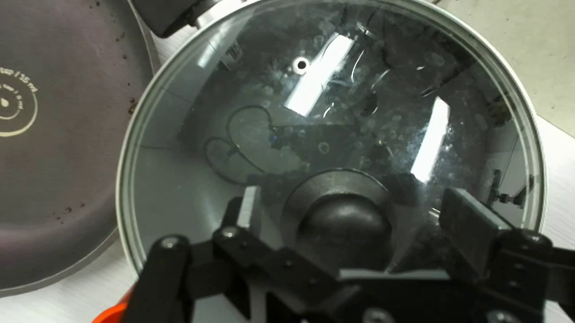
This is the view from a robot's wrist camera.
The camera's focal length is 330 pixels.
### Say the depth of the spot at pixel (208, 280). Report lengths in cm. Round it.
11 centimetres

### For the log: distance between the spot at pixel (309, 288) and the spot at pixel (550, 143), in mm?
327 millimetres

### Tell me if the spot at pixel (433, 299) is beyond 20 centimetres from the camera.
no

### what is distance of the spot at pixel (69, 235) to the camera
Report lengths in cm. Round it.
30 centimetres

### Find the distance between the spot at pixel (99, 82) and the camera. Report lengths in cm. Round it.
29 centimetres

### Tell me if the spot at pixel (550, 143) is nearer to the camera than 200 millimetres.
no

